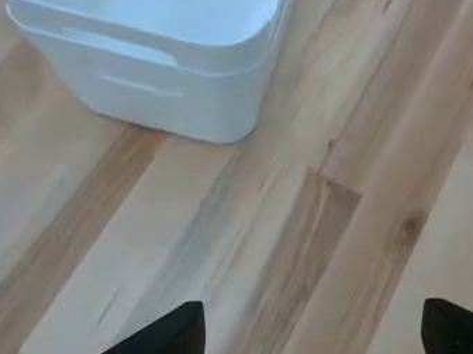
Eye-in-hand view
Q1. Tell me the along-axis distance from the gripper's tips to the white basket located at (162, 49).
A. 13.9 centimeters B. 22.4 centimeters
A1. A

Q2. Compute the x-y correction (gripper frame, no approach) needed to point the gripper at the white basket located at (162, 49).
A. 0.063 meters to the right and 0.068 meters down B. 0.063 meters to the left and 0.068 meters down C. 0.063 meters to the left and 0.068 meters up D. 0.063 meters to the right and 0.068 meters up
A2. C

